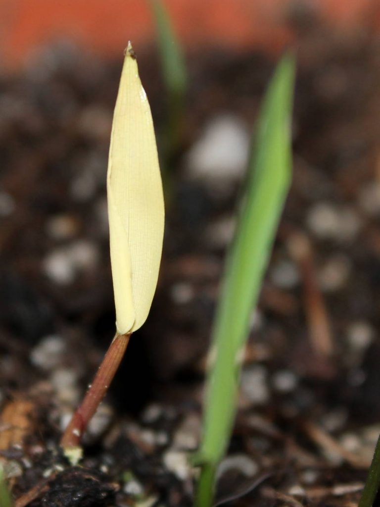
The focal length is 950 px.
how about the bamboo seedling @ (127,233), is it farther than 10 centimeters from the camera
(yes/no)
No.
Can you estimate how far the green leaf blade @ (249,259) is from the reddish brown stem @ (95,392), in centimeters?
1.5 centimeters.
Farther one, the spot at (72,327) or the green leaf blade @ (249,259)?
The spot at (72,327).
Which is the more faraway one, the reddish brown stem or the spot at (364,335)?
The spot at (364,335).
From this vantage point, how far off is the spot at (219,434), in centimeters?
7.0 centimeters.
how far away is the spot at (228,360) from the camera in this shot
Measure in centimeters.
7.0 centimeters.
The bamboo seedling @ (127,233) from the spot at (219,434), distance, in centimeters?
1.8 centimeters.
